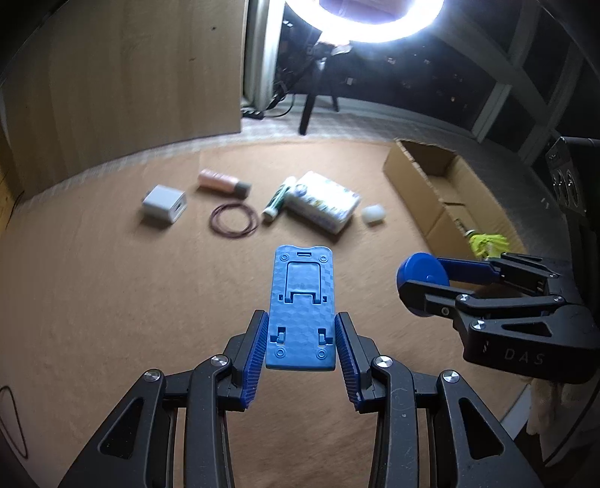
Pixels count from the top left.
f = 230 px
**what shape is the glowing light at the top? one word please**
ring

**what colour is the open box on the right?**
it's a plain cardboard brown.

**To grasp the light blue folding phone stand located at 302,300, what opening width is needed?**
3.6 cm

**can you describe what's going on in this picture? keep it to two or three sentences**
a gripper is holding a flat plastic stand over a brown surface, with another gripper reaching in from the right. a few small items, including a charger-like cube, a tube and a packet, are laid out further back near an open cardboard box. a bright ring light on a tripod lights things up from behind.

